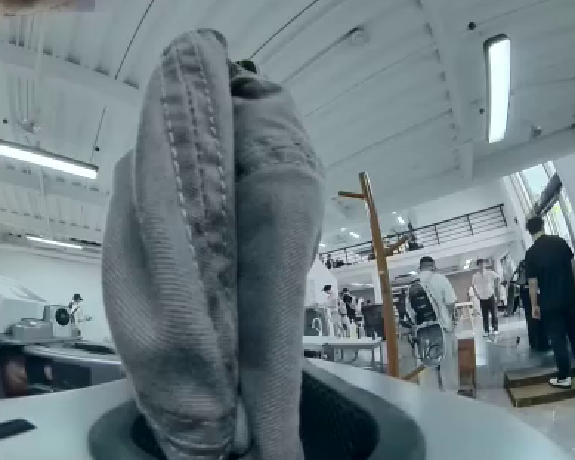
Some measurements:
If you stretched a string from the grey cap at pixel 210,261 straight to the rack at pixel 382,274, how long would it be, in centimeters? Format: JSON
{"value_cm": 70.2}

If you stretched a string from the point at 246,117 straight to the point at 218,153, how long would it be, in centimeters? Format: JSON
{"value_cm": 1.9}

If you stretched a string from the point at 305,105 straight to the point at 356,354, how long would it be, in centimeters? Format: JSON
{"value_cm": 318.3}

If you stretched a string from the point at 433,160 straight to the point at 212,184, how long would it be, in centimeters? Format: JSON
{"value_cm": 326.5}

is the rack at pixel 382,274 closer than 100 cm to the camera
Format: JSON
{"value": true}

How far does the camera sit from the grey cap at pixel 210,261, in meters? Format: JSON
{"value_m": 0.057}

